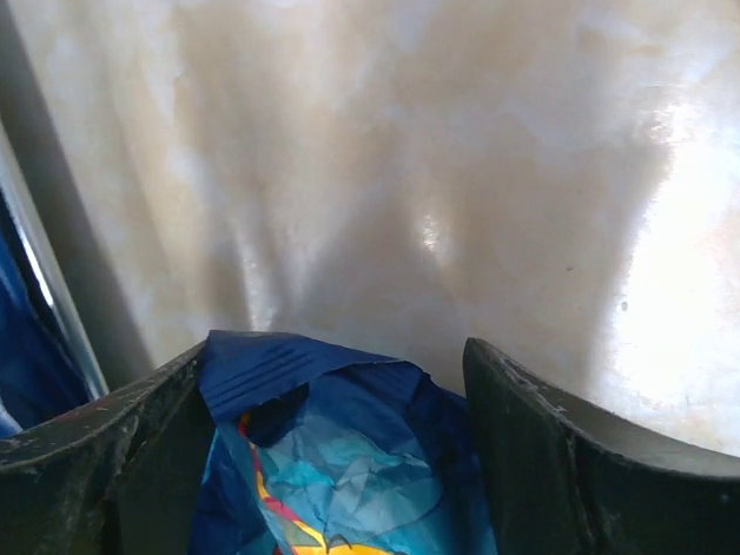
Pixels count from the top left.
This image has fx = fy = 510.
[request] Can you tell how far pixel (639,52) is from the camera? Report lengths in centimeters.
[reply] ~11.6 centimeters
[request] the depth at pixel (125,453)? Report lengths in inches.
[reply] ~3.3 inches
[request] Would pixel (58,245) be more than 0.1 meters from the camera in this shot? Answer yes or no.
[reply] yes
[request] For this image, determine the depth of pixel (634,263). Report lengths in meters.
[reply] ~0.132 meters
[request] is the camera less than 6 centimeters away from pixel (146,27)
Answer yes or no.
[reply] no
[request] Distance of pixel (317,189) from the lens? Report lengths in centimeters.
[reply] ~15.2 centimeters
